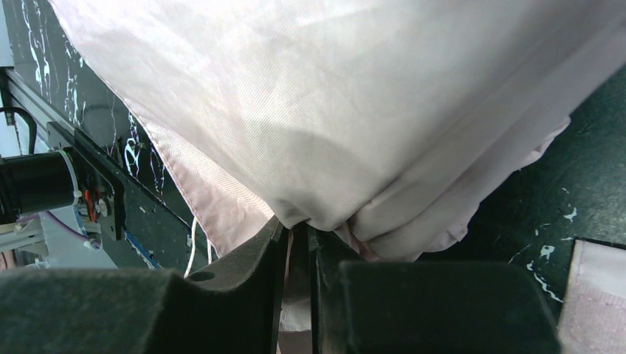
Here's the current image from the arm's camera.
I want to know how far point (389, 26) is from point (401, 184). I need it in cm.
4.6 cm
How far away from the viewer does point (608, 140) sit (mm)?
84 mm
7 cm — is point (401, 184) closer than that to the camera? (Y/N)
N
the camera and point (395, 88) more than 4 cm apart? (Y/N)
Y
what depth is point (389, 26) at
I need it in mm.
82 mm
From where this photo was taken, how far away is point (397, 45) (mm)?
83 mm
